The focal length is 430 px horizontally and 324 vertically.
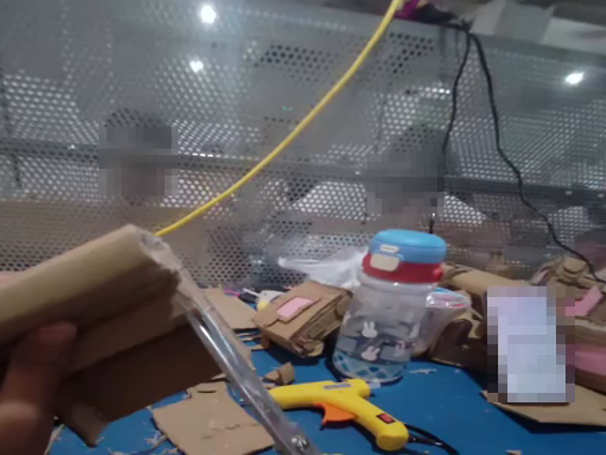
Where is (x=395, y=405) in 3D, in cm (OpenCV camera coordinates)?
(9.7, 23.5, 39.9)

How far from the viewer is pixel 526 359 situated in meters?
0.436

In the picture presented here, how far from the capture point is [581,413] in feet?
1.356

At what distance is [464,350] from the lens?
50.0 centimetres

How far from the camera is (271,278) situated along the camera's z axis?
776 mm

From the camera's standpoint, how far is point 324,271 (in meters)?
0.676

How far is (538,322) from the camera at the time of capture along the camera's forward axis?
450 mm

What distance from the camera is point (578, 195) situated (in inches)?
33.25

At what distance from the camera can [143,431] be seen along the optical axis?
0.294 m

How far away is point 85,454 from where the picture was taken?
0.258m

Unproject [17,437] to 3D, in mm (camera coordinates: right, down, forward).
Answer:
(-115, 108, 140)
